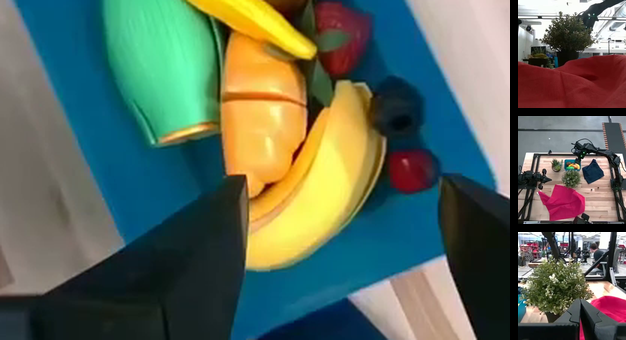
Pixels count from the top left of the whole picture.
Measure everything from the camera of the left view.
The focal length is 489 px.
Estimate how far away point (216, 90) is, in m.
0.203
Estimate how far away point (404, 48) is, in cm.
18.7
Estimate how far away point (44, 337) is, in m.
0.036
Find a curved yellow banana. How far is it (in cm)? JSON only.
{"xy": [317, 193], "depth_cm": 20.1}
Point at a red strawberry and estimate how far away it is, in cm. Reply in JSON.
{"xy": [342, 35], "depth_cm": 19.8}
